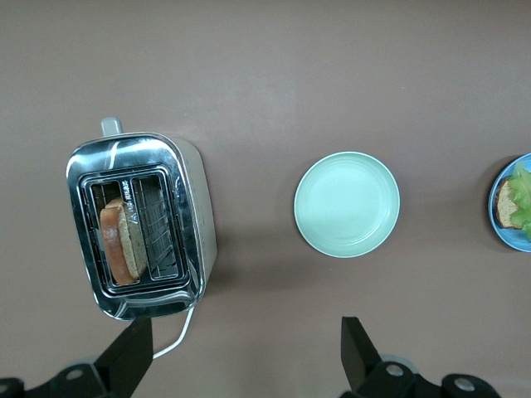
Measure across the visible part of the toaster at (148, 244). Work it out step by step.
Actual size ≈ 24.5 cm
Edge pixels: (127, 133), (163, 315)
Apparent size = √((163 - 127)² + (315 - 133)²) = 186 px
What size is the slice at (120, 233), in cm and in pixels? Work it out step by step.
Actual size ≈ 10.5 cm
Edge pixels: (111, 200), (133, 281)
Apparent size = √((133 - 111)² + (281 - 200)²) = 84 px
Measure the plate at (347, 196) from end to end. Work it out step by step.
Actual size ≈ 19.8 cm
Edge pixels: (346, 152), (346, 257)
Apparent size = 257 - 152 = 105 px
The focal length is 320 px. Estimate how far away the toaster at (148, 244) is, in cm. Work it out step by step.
Depth = focal length · actual size / apparent size = 320 · 24.5 / 186 = 42.2 cm
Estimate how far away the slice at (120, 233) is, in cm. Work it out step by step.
Depth = focal length · actual size / apparent size = 320 · 10.5 / 84 = 40.0 cm
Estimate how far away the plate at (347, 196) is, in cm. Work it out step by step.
Depth = focal length · actual size / apparent size = 320 · 19.8 / 105 = 60.3 cm
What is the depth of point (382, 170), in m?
0.59
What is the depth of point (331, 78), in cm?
58.0
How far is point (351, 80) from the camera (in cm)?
58.2
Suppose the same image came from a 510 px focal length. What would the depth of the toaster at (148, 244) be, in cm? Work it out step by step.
Depth = focal length · actual size / apparent size = 510 · 24.5 / 186 = 67.2 cm
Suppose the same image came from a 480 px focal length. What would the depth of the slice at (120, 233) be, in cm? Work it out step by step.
Depth = focal length · actual size / apparent size = 480 · 10.5 / 84 = 60.0 cm
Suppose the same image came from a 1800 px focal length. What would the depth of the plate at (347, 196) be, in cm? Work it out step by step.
Depth = focal length · actual size / apparent size = 1800 · 19.8 / 105 = 339.4 cm
